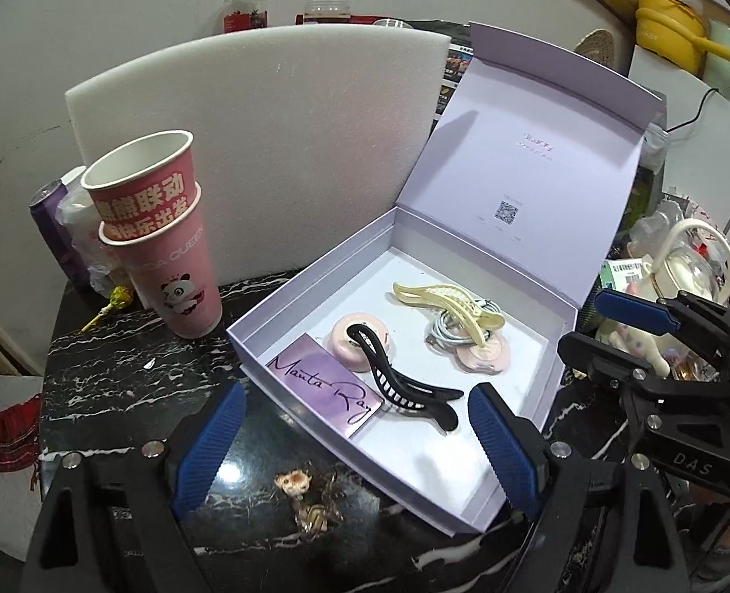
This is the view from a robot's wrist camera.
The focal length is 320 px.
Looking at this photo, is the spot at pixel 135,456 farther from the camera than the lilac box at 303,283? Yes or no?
No
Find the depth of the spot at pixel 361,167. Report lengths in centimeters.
29.2 cm
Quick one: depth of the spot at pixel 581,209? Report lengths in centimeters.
24.9 cm
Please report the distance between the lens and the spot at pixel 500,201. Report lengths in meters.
0.286 m
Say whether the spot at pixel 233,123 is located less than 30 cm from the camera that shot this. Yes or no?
Yes
